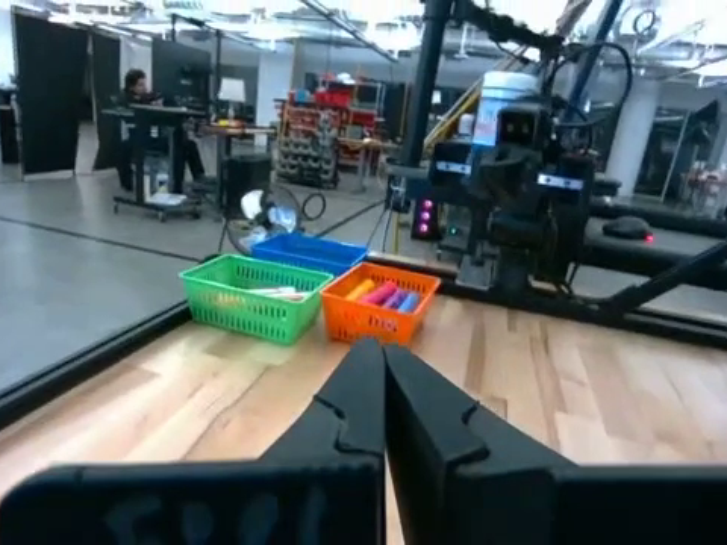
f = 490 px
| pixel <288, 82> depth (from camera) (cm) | 348.2 |
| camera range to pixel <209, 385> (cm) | 38.5 |
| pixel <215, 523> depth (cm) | 3.6 |
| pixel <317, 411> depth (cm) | 7.2 |
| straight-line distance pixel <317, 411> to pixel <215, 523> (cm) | 3.6 |
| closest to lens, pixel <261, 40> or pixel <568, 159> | pixel <568, 159> |
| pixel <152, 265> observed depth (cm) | 233.8 |
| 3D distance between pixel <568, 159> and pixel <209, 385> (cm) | 44.9 |
